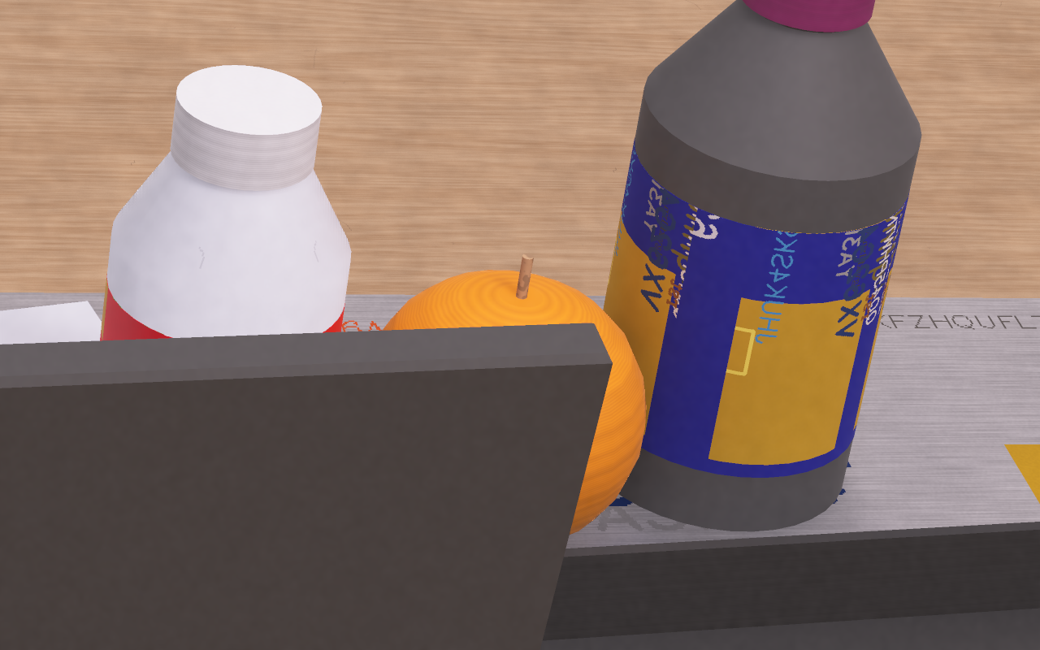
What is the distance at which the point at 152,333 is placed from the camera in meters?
0.770

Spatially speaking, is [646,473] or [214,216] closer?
[214,216]

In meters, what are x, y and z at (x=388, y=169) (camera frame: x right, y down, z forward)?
(-0.103, -0.122, 2.925)

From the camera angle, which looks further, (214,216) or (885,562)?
(885,562)

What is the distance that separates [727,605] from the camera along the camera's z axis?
81.5 cm

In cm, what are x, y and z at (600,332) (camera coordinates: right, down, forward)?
(1.8, 0.2, 81.8)

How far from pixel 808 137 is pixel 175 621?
14.07 inches

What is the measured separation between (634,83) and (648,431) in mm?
2276

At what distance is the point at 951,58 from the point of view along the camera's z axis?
10.649 ft

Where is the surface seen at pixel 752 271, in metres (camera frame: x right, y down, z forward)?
(0.051, -0.012, 0.823)

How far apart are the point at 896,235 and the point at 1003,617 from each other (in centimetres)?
8.9

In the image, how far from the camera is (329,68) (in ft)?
10.032

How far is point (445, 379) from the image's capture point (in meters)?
0.466

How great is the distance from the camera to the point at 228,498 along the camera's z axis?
0.468 metres

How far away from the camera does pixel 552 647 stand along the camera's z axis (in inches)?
31.60

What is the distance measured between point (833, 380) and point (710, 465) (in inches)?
1.33

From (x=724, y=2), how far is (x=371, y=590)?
110.84 inches

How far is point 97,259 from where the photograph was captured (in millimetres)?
2743

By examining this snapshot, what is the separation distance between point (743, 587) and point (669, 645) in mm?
21

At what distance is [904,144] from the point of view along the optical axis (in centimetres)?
82.6
